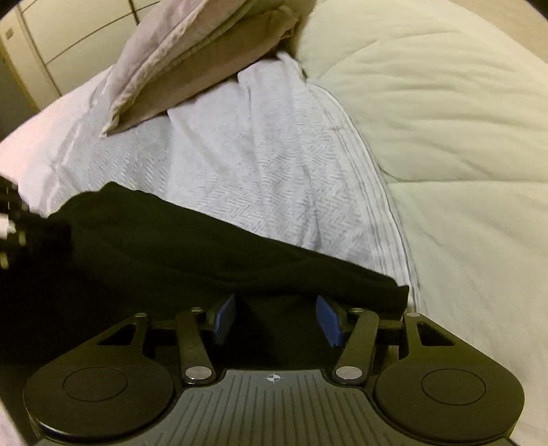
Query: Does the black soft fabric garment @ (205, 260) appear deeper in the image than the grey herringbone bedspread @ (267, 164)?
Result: No.
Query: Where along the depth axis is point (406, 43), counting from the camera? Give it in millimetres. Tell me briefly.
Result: Maybe 169 mm.
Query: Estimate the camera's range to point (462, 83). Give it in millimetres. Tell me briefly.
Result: 128 mm or so.
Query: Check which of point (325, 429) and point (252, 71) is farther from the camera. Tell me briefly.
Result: The more distant is point (252, 71).
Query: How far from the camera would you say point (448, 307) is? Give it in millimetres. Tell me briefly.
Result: 148 mm or so.
